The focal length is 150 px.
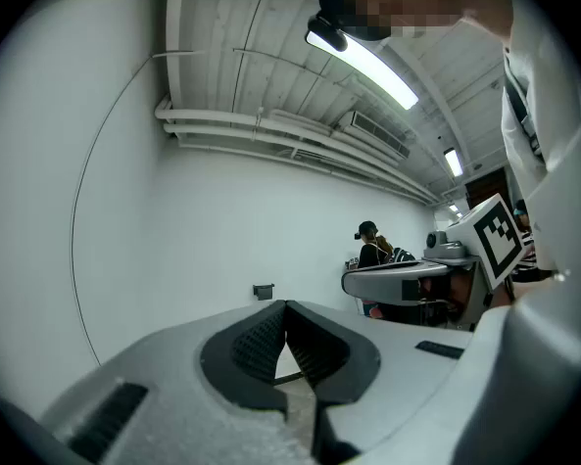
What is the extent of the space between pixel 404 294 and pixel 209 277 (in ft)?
4.486

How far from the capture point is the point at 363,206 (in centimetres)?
216.5

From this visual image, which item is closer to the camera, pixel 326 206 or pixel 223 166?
pixel 223 166

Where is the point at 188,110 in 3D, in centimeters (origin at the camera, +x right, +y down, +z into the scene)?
(-86.8, -106.0, 87.6)

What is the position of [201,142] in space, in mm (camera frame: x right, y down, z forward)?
(-987, -1009, 1324)

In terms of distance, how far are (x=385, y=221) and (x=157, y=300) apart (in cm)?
319.3

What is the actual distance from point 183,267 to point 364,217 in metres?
2.346

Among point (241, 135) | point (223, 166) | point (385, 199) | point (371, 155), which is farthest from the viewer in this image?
point (385, 199)

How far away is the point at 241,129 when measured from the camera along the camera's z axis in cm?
121.7

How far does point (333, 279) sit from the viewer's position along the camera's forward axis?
64.40 inches

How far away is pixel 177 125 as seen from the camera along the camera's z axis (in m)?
0.981

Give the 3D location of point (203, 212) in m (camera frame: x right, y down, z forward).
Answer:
(-0.821, -0.183, 1.253)

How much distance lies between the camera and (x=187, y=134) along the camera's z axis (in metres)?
1.286

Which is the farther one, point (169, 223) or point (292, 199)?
point (292, 199)

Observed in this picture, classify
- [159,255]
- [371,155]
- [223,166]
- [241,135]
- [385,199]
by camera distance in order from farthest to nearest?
[385,199] > [371,155] > [223,166] > [241,135] > [159,255]

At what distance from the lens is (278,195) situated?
1612 millimetres

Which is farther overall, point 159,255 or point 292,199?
point 292,199

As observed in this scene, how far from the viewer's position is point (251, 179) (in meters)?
1.526

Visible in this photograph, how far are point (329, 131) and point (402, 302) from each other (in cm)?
189.5

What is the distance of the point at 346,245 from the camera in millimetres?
1827

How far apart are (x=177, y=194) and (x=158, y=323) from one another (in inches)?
47.31

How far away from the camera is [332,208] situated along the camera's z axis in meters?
1.884

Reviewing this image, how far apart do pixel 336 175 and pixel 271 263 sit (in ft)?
5.236
